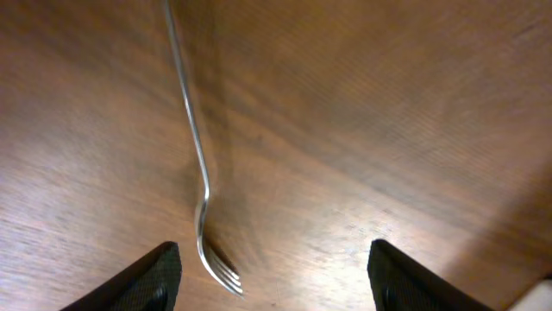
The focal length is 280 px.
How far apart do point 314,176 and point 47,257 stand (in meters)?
0.171

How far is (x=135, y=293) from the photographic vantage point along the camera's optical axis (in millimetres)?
66

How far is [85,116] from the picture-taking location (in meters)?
0.137

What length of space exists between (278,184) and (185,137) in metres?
0.056

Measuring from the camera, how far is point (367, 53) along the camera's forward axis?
133mm

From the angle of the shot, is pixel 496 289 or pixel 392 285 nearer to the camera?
pixel 392 285

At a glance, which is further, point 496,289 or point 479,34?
point 496,289

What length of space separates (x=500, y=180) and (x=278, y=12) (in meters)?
0.161

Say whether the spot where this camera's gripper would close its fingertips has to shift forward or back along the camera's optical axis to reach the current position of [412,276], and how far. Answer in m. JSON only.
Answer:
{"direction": "back", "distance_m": 0.028}

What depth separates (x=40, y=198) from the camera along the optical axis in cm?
15.4

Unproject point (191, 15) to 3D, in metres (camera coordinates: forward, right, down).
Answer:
(0.123, -0.038, -0.062)

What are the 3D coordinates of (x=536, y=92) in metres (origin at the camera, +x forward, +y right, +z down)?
(0.146, 0.137, -0.033)

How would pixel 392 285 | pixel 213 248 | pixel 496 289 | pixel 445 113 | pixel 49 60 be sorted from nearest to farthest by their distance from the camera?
pixel 392 285, pixel 49 60, pixel 445 113, pixel 213 248, pixel 496 289

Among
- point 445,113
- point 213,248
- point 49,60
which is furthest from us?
point 213,248

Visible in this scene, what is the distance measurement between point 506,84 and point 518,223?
0.098 m

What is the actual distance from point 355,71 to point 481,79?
6.6cm

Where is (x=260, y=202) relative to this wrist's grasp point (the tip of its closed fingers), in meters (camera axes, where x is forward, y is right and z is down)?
(0.068, -0.009, -0.007)

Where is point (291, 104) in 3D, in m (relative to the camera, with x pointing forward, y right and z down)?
(0.141, 0.007, -0.026)

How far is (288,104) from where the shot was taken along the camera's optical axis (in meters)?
0.141

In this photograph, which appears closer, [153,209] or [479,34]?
[479,34]

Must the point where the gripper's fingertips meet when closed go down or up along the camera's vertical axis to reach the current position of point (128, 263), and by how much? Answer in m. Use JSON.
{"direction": "down", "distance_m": 0.034}

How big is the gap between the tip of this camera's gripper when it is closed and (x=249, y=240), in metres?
0.082

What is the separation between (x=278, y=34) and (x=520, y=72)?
125mm

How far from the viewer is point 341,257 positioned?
0.184 meters

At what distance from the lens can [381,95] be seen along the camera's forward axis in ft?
0.464

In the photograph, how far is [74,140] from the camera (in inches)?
5.57

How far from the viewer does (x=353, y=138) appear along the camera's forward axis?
150 mm
